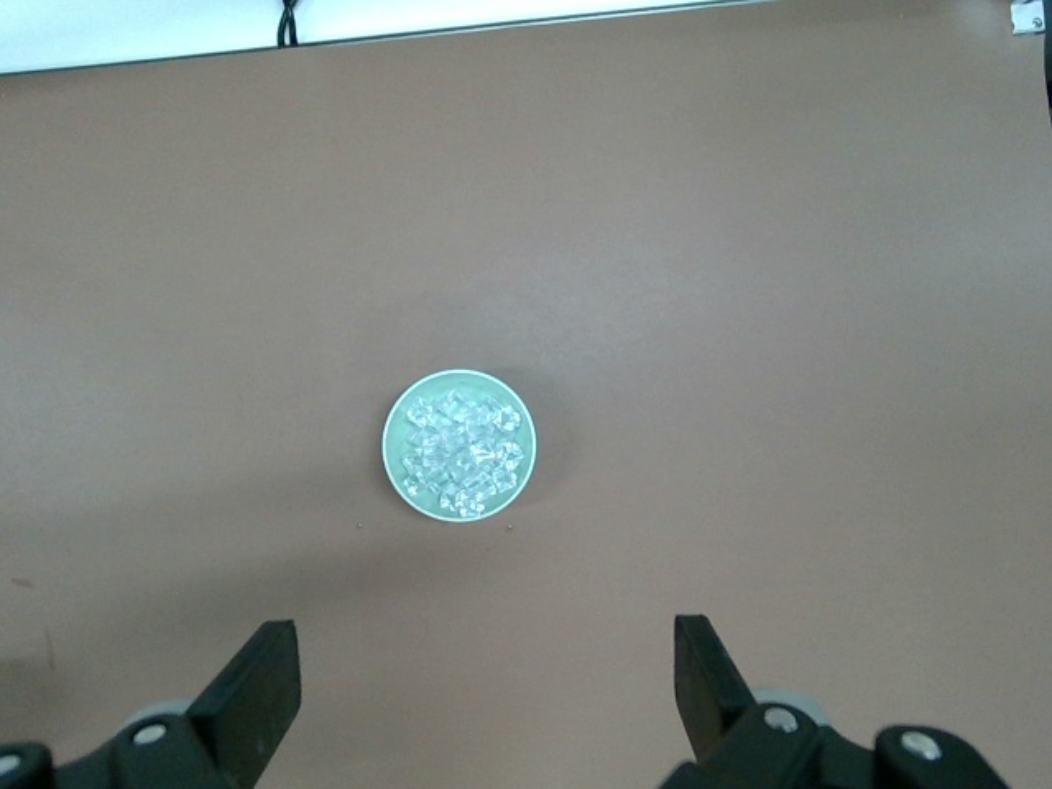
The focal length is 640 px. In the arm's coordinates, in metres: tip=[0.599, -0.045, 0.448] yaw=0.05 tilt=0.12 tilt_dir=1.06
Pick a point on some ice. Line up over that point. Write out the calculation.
Ice: pixel (461, 447)
Spot straight below the gripper: (484, 456)
Gap right in the image ≈ -0.022 m
Gap up in the image ≈ 0.009 m
Image right, in the arm's axes = (cos(yaw), sin(yaw)) = (cos(0.05), sin(0.05)) = (0.999, 0.050)
Image up, in the arm's axes = (-sin(yaw), cos(yaw)) = (-0.050, 0.999)
Move = gap right × image right + gap up × image up = -0.022 × (0.999, 0.050) + 0.009 × (-0.050, 0.999) = (-0.022, 0.008) m
Goal = tip + move = (0.599, -0.045) + (-0.022, 0.008) = (0.577, -0.037) m
Length of the move = √((-0.022)² + 0.008²) = 0.023 m
Lined up before moving (within 0.02 m)? 0.023 ≥ 0.02, so no
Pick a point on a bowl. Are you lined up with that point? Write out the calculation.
Bowl: pixel (396, 447)
Spot straight below the gripper: (484, 456)
Gap right in the image ≈ -0.079 m
Gap up in the image ≈ 0.011 m
Image right, in the arm's axes = (cos(yaw), sin(yaw)) = (cos(0.05), sin(0.05)) = (0.999, 0.050)
Image up, in the arm's axes = (-sin(yaw), cos(yaw)) = (-0.050, 0.999)
Move = gap right × image right + gap up × image up = -0.079 × (0.999, 0.050) + 0.011 × (-0.050, 0.999) = (-0.079, 0.007) m
Goal = tip + move = (0.599, -0.045) + (-0.079, 0.007) = (0.520, -0.038) m
Length of the move = √((-0.079)² + 0.007²) = 0.079 m
Lined up (within 0.02 m)? 0.079 ≥ 0.02, so no
